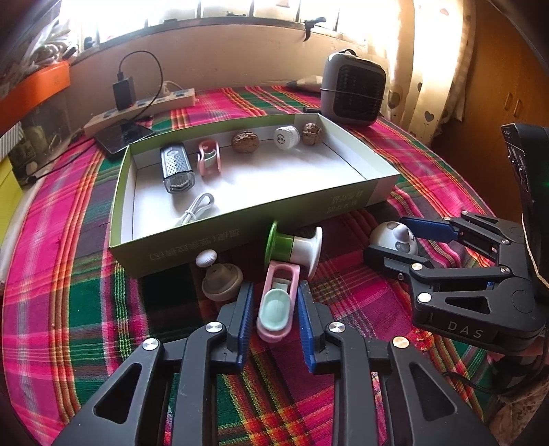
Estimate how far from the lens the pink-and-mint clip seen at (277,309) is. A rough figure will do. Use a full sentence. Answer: The distance between the lens and the pink-and-mint clip seen at (277,309) is 10 cm.
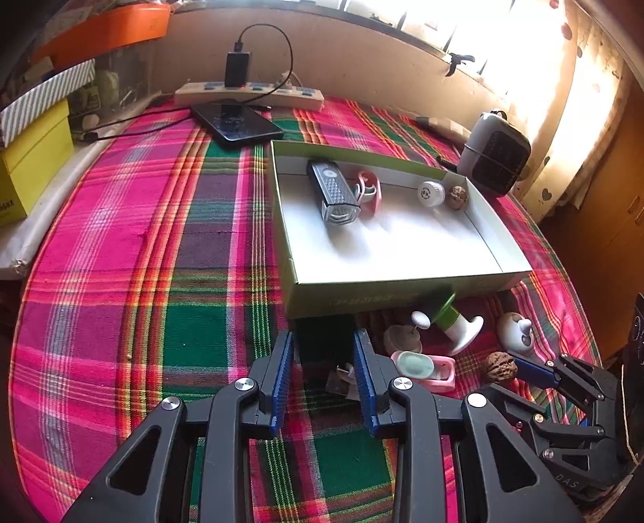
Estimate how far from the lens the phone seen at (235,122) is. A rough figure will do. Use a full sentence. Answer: The distance between the lens and the phone seen at (235,122) is 25 cm.
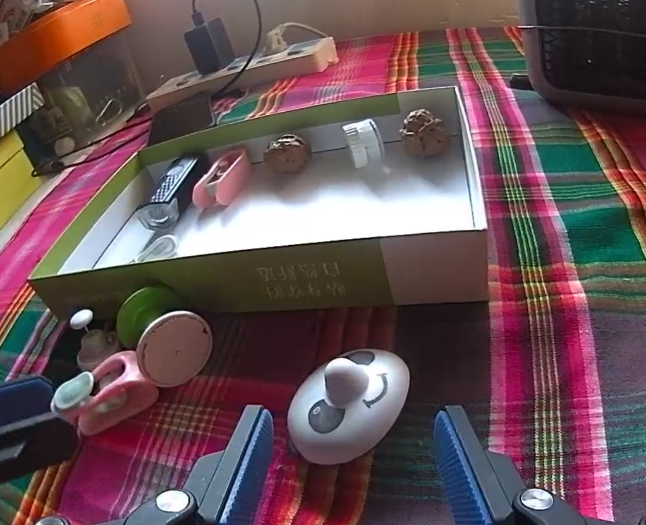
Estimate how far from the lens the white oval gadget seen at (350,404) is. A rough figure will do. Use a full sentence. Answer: The distance between the lens and the white oval gadget seen at (350,404) is 12 cm.
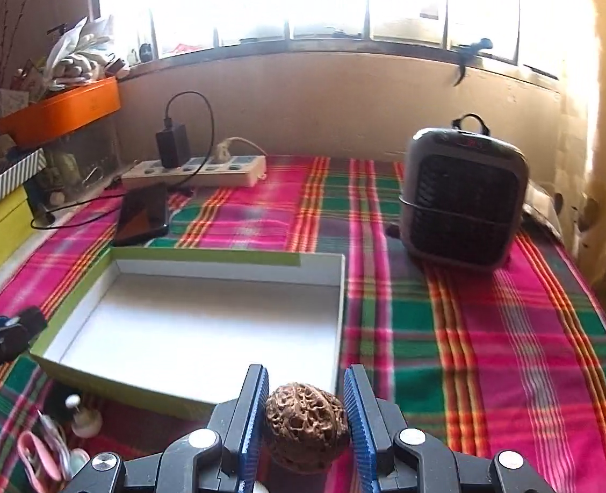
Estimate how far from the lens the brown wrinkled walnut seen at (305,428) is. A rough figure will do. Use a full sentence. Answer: The distance between the lens and the brown wrinkled walnut seen at (305,428) is 9 cm.
